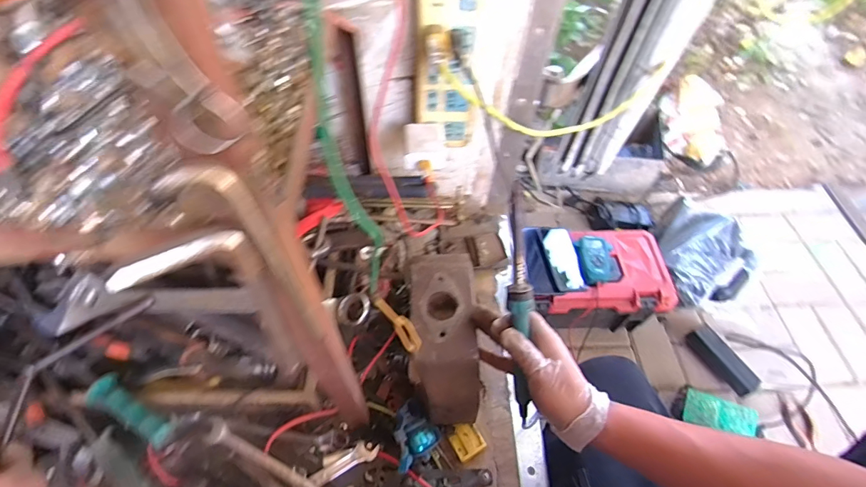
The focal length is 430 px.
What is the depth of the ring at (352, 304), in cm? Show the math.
Edges: (354, 293), (354, 326)
True size parallel to the image plane ≈ 4.2 cm
Size in pixels = 326 − 293 = 33 px
Distance from the camera = focal length × true size / size in pixels = 430 × 4.2 / 33 = 54.7 cm
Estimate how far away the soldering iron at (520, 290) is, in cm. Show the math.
Edges: (520, 198), (520, 413)
True size parallel to the image plane ≈ 21.9 cm
Size in pixels = 413 − 198 = 215 px
Distance from the camera = focal length × true size / size in pixels = 430 × 21.9 / 215 = 43.8 cm
